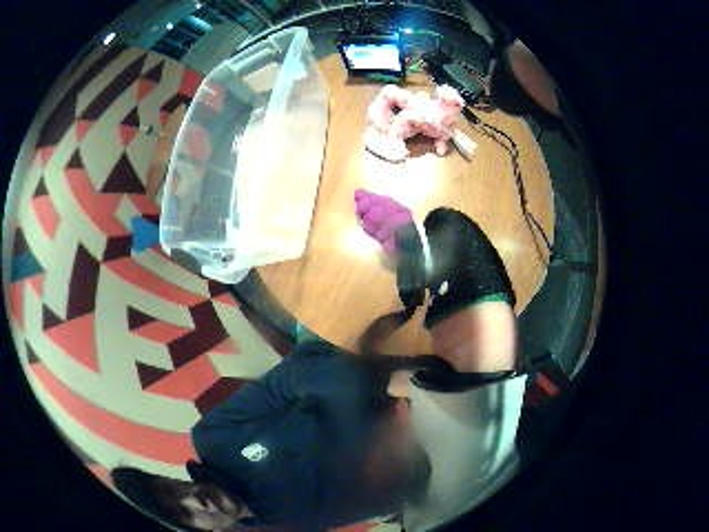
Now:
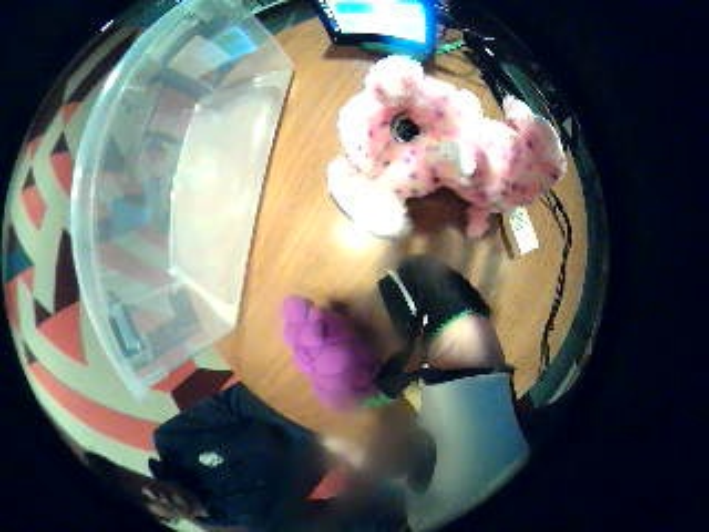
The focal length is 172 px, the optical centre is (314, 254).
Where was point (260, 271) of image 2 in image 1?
[324, 203]
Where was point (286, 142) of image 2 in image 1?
[333, 132]
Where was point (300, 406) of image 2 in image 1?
[362, 325]
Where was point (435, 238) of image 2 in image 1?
[422, 159]
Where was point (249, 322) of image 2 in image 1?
[314, 248]
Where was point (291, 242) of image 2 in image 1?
[345, 178]
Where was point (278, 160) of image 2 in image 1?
[330, 142]
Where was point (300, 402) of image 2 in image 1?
[362, 318]
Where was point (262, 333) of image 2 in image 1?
[326, 252]
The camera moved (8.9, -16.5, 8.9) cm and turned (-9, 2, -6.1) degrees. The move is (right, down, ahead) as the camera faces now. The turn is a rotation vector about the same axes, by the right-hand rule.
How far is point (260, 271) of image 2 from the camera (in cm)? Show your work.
Same point in image 1: (324, 203)
Lens distortion: small
With the camera's turn undone = (324, 203) rotated by (9, -2, 6.1) degrees = (326, 173)
Disparity in y = 173 - 271 = -98 px
Pixels from centre = 173 - 254 = -81 px
Depth = (focal length * move down - pixels from centre * move ahead) / disparity = (172 * (-16.5) - (-81) * 8.9) / (-98) = (-2838 - (-720.9)) / (-98) = -2117.1 / (-98) = 21.6 cm
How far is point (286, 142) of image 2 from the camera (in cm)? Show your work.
Same point in image 1: (333, 132)
Lens distortion: too large to triangulate
Estimated depth: about 17.2 cm
